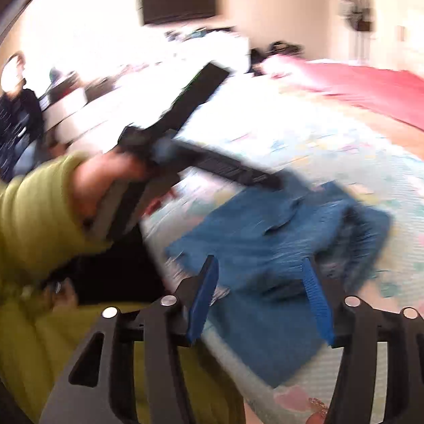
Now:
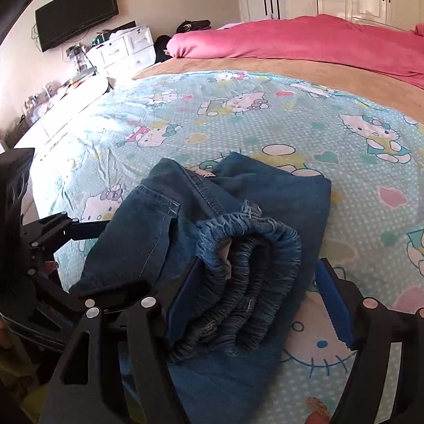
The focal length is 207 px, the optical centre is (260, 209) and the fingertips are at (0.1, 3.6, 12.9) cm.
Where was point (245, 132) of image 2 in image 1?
[338, 168]
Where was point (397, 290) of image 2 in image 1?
[417, 298]
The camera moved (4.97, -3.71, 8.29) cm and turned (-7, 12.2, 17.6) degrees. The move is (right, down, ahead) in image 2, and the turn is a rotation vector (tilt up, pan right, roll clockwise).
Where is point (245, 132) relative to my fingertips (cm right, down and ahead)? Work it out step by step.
In image 1: (338, 168)
Lens distortion: too large to triangulate
Depth ~ 26.8 cm
Right of the camera ~ -2.0 cm
Down from the camera ~ -10.5 cm
Offset = (right, down, depth) - fingertips = (-2.0, -10.5, 26.8) - (0.1, 3.6, 12.9) = (-2.1, -14.1, 13.9) cm
Would the fingertips close on that exact spot? no
